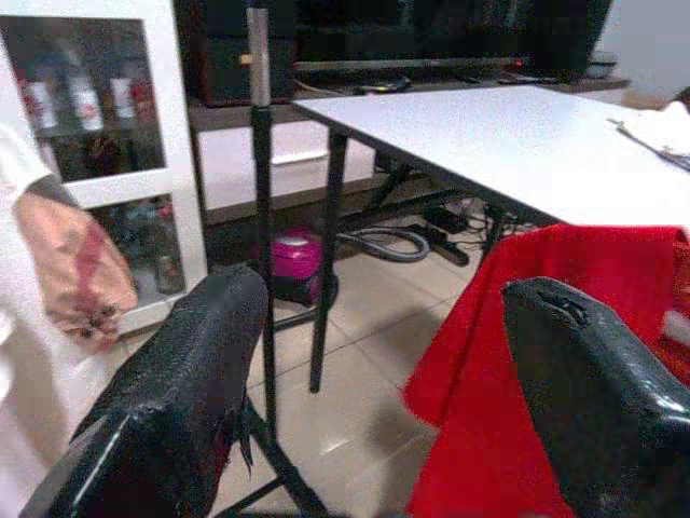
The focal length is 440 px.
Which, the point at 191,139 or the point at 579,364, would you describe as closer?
the point at 579,364

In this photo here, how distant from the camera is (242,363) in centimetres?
8.2

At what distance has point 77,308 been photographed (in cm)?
35.2

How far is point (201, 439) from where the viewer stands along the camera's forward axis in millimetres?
65

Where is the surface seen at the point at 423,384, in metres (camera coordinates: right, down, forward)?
(0.088, 0.144, 0.496)

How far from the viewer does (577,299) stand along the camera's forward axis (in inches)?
3.12

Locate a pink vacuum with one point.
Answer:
(292, 264)

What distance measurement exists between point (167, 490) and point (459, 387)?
42.2cm

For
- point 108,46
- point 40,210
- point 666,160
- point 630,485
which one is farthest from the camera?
point 108,46

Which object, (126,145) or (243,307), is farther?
(126,145)

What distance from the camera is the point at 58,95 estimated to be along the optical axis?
0.883 m

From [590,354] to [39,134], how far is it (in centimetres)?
109.5

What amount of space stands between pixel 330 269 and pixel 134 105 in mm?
569

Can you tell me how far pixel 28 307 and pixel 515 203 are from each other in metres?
0.449

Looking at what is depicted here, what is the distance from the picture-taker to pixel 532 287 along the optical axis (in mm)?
90

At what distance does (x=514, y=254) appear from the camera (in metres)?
0.377

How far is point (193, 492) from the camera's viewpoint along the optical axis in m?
0.064

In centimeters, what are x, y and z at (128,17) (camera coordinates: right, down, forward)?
(-43.2, -47.9, 86.9)
